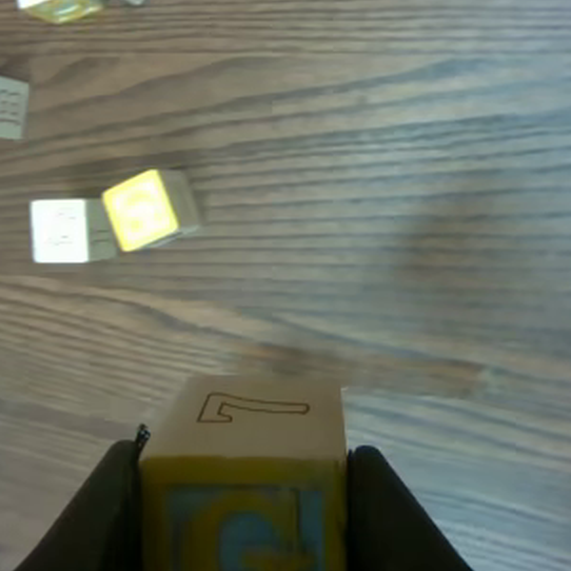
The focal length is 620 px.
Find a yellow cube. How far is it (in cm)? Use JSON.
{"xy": [147, 200], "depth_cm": 27.8}
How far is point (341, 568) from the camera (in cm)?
7.8
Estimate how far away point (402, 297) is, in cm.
27.6
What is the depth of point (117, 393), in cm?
32.8
